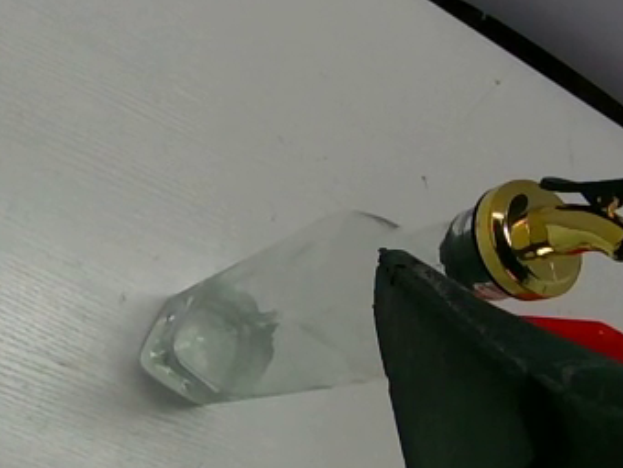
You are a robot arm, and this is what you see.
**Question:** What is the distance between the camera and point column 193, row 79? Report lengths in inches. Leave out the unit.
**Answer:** 19.0

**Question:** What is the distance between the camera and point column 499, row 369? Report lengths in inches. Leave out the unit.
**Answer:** 3.6

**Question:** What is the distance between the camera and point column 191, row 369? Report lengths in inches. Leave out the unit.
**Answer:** 15.0

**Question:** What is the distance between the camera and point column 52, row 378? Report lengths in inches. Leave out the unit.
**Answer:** 15.1

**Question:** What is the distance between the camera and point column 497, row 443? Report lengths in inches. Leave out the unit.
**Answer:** 3.7

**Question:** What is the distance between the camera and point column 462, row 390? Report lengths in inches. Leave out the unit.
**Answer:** 4.1

